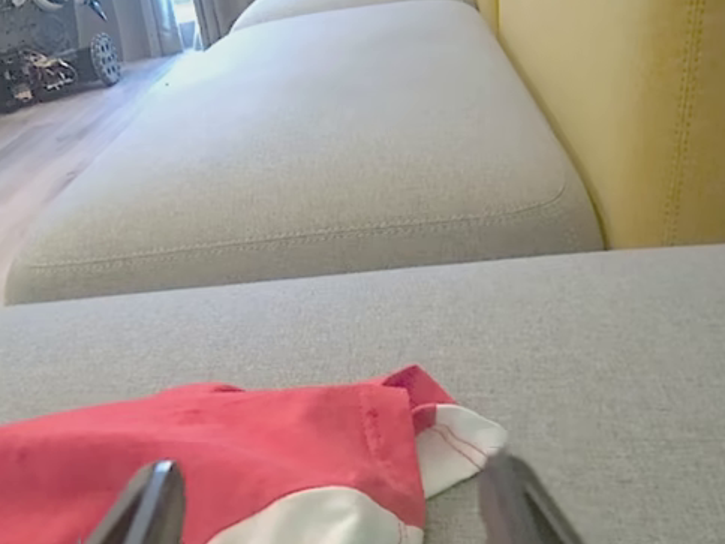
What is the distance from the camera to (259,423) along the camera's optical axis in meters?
0.250

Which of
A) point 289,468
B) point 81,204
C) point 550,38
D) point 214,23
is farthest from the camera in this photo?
point 214,23

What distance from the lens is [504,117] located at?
833 millimetres

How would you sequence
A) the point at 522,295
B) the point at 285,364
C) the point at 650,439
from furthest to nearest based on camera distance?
the point at 522,295, the point at 285,364, the point at 650,439

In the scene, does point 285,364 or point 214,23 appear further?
point 214,23

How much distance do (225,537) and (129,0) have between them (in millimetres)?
3909

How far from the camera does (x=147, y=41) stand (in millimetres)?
3800

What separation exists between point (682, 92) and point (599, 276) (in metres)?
0.209

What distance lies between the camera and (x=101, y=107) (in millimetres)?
3001

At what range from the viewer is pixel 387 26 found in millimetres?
1340

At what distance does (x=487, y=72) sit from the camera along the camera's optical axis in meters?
1.003

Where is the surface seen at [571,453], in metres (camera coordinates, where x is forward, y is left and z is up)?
(0.283, -0.081, -0.070)

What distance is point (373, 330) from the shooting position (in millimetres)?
394

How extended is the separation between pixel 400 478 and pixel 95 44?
11.519 feet

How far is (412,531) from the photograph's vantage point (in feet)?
0.768

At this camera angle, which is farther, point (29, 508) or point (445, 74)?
point (445, 74)

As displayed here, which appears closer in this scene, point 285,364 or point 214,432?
point 214,432

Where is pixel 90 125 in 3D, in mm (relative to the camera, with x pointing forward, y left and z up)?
(2750, 979, 519)

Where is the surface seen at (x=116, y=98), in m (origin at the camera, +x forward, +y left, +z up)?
(3.115, 0.997, 0.689)

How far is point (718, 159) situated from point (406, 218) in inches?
9.40

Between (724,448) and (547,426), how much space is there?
0.065 m

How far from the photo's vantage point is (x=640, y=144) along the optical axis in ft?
2.022

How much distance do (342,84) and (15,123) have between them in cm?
240.6
